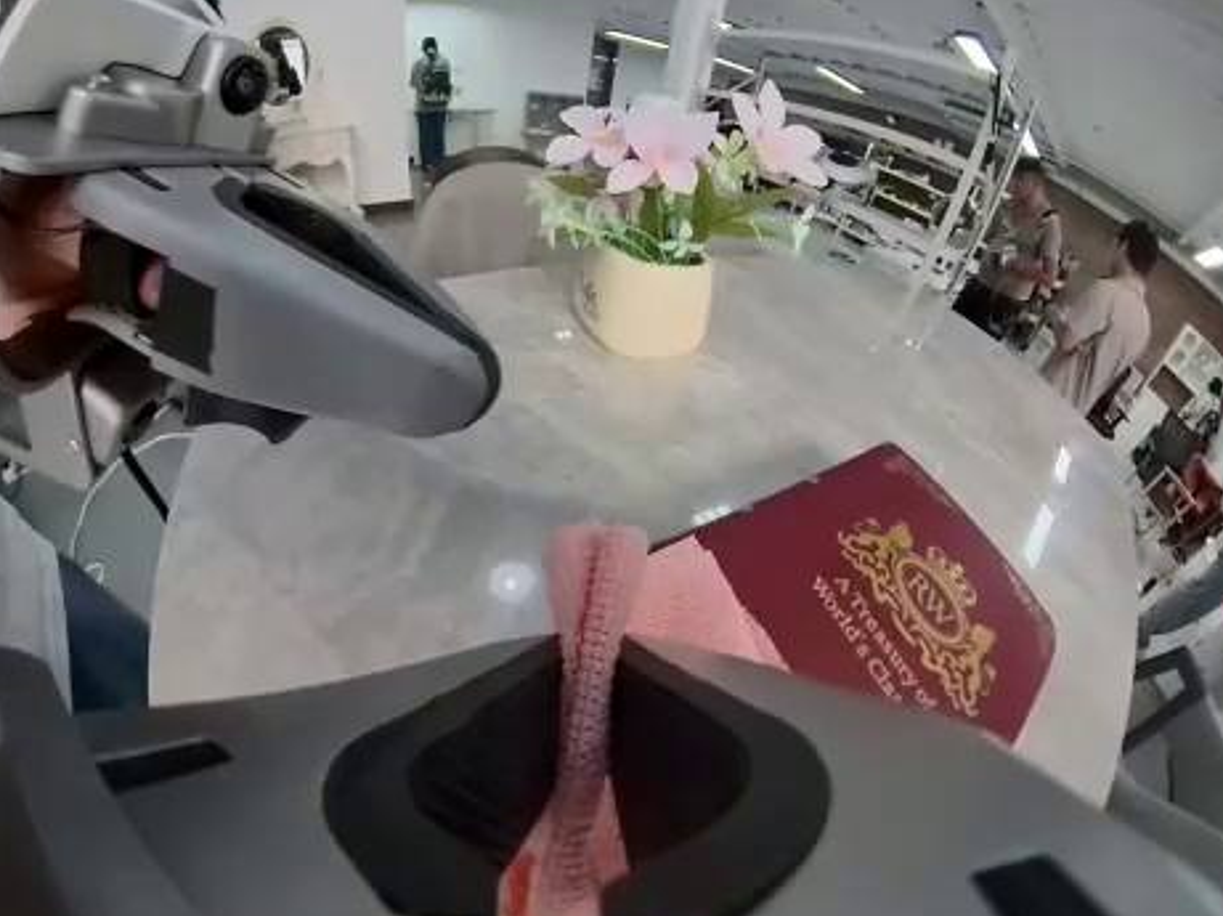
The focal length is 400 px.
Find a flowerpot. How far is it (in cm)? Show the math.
Location: (645, 311)
Endpoints: (634, 357), (646, 265)
Apparent size = sqrt((646 - 634)**2 + (357 - 265)**2) = 93 px
True size ~ 7.1 cm
Distance from the camera = focal length * true size / apparent size = 400 * 7.1 / 93 = 30.5 cm
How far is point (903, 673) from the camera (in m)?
0.118
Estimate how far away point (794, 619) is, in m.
0.133
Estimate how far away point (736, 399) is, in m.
0.299
